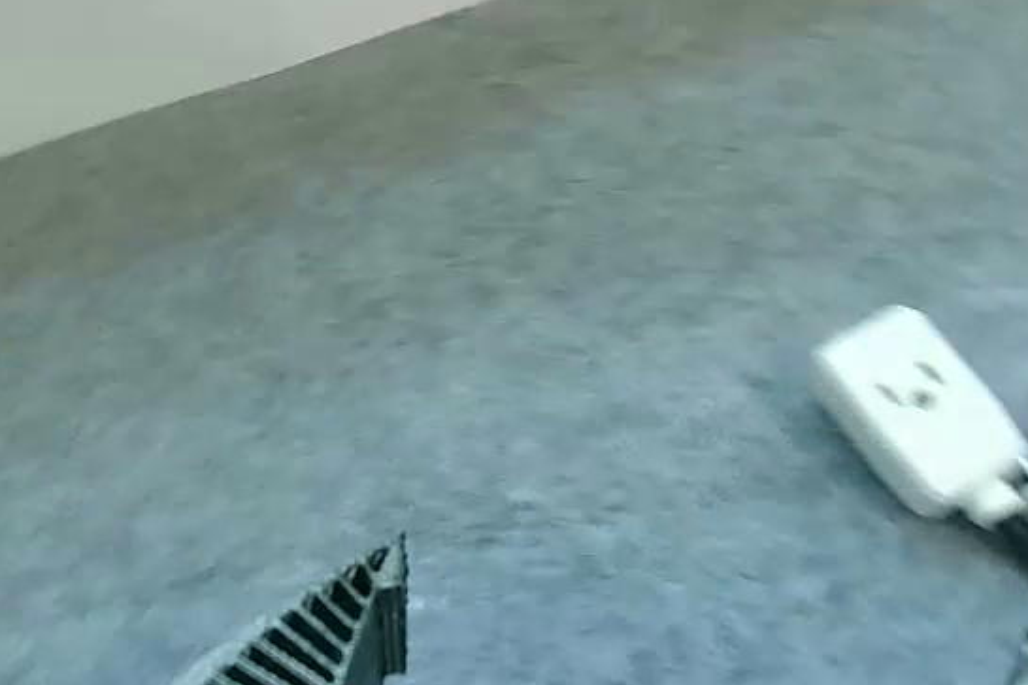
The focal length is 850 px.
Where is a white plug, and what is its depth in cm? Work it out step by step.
Pixel: (921, 417)
Edges: (851, 329), (1002, 518)
Span in pixels = √((1002 - 851)² + (518 - 329)²) = 242 px
Real span ≈ 6.1 cm
Distance = focal length × real span / span in pixels = 850 × 6.1 / 242 = 21.4 cm
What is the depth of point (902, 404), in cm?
22.4
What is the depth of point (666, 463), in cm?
25.7
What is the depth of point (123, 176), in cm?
41.8
